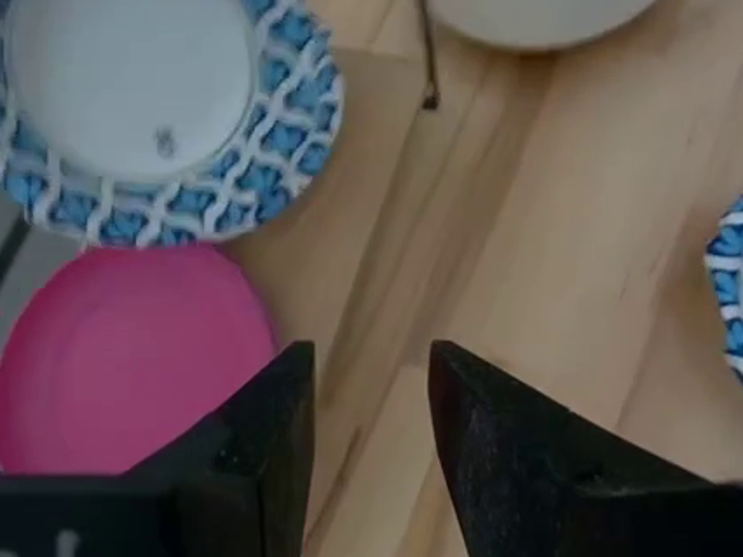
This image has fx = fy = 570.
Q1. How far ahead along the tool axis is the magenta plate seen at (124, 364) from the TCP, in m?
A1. 0.228 m.

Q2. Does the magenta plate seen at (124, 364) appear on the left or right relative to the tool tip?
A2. Left.

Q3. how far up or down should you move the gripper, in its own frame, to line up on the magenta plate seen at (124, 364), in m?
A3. Down: 0.125 m.

